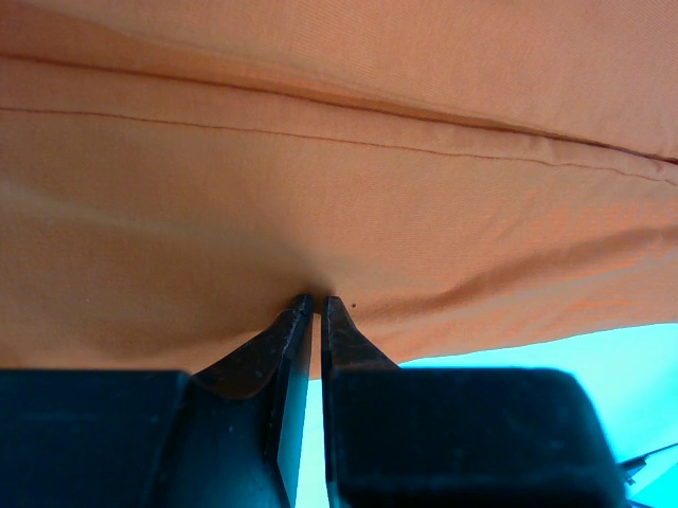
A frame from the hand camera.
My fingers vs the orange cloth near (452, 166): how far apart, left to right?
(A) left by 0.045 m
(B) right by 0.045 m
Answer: B
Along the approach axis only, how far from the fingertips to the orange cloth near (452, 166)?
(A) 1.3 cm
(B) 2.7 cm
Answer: B
